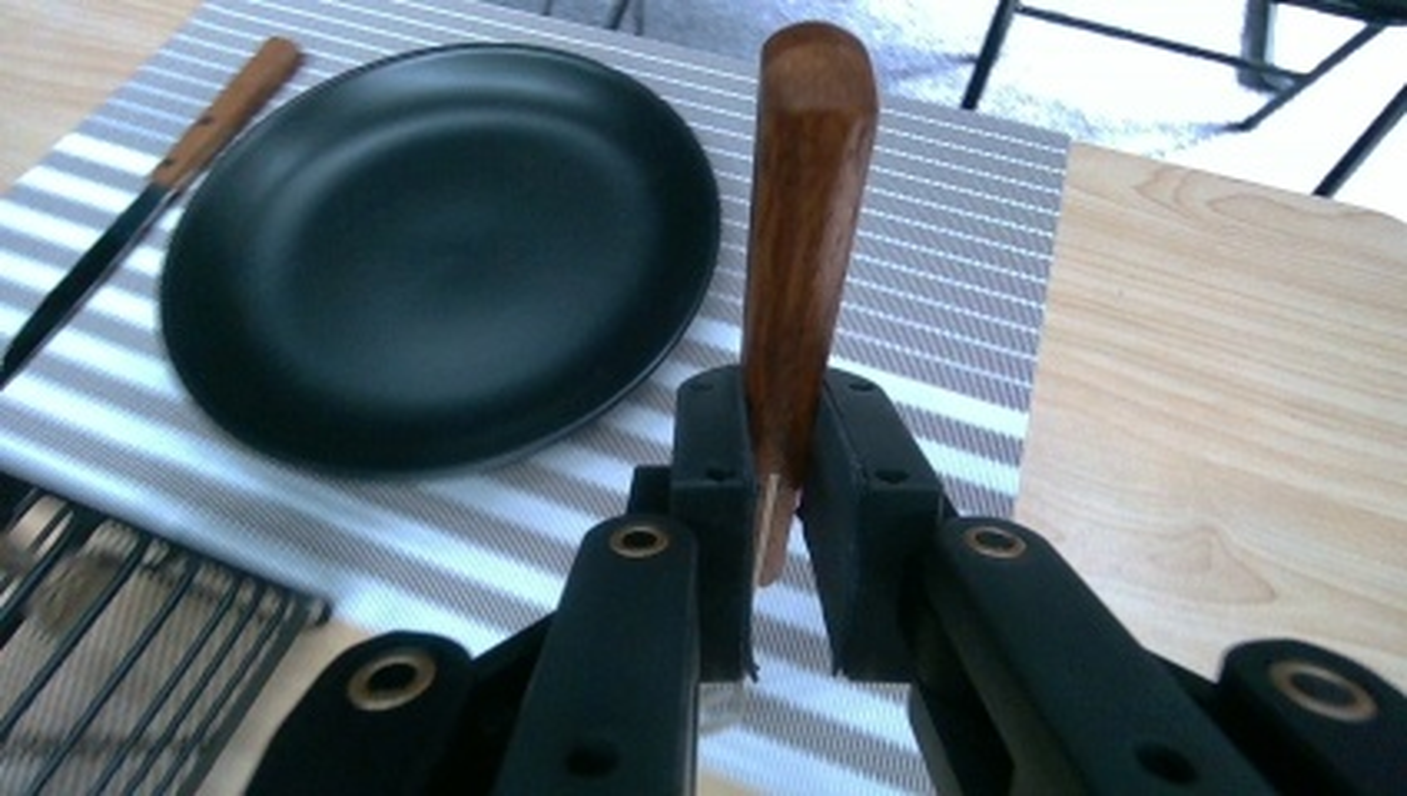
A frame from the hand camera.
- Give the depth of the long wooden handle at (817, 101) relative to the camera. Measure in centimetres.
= 6.2
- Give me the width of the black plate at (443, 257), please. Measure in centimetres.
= 20.9
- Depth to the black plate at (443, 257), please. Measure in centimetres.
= 29.4
